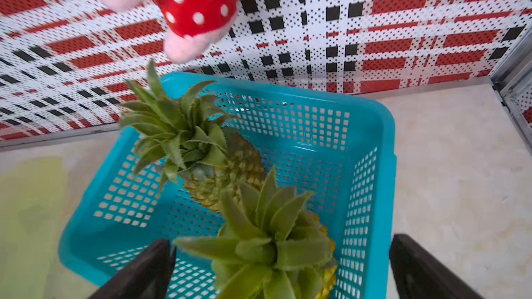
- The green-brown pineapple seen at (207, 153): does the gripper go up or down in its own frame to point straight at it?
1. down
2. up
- 1
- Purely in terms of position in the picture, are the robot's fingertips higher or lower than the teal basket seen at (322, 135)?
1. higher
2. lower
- 2
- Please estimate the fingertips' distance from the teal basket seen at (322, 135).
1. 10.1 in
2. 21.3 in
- 1
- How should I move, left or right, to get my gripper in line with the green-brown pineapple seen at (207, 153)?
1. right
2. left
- 2
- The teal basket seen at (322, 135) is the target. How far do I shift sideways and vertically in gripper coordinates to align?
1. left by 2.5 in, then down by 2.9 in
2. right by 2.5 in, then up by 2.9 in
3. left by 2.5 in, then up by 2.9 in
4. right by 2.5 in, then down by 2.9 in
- 4
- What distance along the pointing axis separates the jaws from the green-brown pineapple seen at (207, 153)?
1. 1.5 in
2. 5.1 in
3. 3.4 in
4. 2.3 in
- 2
